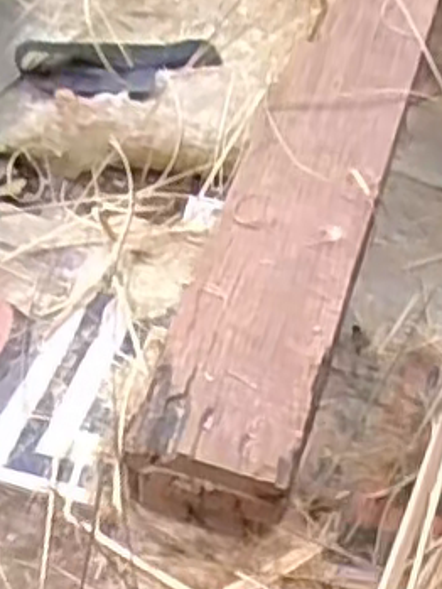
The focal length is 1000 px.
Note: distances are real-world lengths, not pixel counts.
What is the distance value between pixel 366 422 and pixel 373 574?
12.7 centimetres

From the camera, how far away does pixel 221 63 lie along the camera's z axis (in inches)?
41.23

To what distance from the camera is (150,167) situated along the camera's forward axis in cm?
90.9

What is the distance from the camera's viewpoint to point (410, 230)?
88.8cm

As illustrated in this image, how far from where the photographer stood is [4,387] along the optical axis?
30.68 inches

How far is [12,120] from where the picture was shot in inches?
37.74

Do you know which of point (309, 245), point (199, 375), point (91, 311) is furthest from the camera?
point (91, 311)

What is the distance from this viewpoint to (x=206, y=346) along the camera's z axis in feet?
2.085

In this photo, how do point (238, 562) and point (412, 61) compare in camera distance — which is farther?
point (412, 61)

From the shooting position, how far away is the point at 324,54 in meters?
0.844

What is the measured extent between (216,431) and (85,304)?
0.839 ft

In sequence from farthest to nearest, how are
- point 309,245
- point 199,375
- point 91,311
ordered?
point 91,311 > point 309,245 > point 199,375

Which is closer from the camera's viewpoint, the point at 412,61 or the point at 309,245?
the point at 309,245

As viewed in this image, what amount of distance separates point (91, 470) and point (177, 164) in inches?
11.45

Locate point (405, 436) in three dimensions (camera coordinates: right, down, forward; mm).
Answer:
(136, 104, 725)

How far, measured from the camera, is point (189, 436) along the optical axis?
60.0 cm

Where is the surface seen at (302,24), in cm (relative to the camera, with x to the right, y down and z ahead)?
(8.1, -26.3, 99.7)

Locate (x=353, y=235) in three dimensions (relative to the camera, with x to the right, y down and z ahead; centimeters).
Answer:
(9.4, -4.1, 70.8)

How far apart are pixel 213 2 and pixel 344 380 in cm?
52.0

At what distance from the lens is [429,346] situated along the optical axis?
2.570 feet

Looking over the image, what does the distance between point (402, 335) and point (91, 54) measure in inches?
16.89

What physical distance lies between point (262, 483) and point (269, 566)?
0.096 meters

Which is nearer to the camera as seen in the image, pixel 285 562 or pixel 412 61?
pixel 285 562
